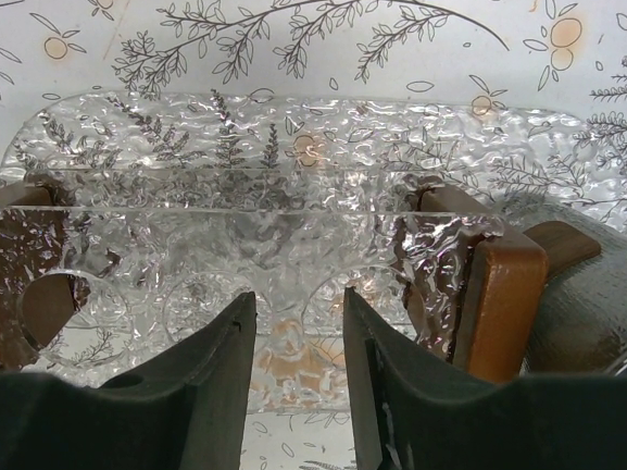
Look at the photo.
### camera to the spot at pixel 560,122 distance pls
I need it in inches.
7.5

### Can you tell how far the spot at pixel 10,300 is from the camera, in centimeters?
13.1

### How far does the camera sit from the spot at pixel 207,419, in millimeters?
74

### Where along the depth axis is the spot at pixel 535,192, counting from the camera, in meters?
0.202

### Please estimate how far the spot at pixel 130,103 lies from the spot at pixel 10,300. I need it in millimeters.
90

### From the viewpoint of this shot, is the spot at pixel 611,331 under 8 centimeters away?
no

